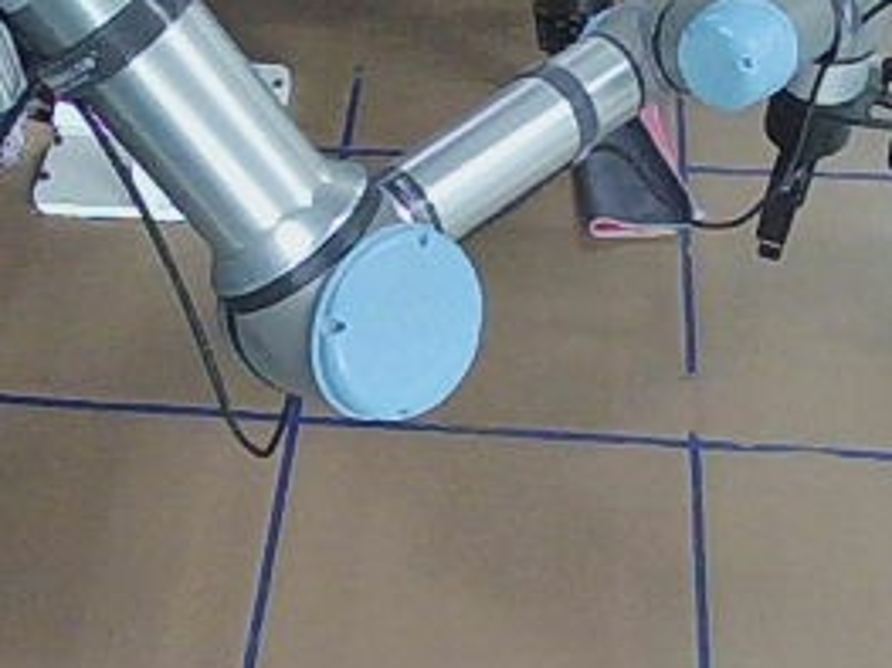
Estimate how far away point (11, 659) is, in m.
1.103
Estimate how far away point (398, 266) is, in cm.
71.1
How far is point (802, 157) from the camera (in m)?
1.072
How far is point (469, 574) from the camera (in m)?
1.153
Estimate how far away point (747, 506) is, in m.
1.199
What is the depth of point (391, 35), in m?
1.619
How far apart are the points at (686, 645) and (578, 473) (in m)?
0.205
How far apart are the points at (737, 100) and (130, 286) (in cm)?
72.2
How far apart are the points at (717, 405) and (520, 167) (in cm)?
42.4
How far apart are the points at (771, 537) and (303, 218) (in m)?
0.645
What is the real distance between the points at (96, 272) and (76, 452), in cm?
24.3
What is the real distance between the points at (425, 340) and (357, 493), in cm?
48.3
